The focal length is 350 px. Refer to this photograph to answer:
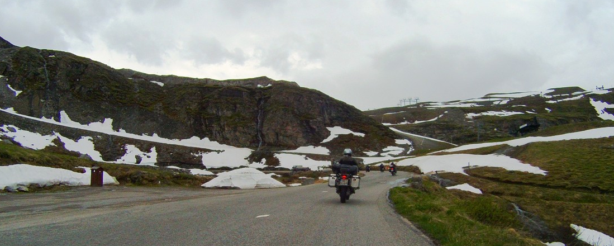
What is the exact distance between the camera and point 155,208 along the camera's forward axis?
9.91 m

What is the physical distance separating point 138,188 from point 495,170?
29740 millimetres

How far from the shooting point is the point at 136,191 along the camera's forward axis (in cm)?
1857

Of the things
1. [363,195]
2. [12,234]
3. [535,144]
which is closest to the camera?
[12,234]

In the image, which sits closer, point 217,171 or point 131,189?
point 131,189

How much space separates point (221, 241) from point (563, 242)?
46.7 ft

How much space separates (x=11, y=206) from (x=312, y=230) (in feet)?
33.0

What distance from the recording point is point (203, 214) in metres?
8.77

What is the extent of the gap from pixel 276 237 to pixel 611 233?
54.0 feet

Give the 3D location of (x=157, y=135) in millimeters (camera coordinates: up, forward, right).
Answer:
(-2781, 76362, -33166)

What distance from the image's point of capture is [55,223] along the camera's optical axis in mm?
6988

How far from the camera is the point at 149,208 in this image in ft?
33.0

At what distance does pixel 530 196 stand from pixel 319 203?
1619cm

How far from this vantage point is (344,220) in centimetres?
853

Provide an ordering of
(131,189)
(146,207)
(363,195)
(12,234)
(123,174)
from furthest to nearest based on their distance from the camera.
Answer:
(123,174) > (131,189) > (363,195) > (146,207) > (12,234)

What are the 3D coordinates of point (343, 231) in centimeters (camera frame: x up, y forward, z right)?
(-218, 701, 74)

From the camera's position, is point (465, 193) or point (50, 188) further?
point (465, 193)

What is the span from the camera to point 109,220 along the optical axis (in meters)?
7.52

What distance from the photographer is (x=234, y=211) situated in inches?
375

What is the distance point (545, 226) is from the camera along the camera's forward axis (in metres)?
15.1

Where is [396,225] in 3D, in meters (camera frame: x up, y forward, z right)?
(-2.34, 8.00, 2.06)

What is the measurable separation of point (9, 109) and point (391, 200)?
70633 mm

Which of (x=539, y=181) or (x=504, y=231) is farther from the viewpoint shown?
(x=539, y=181)
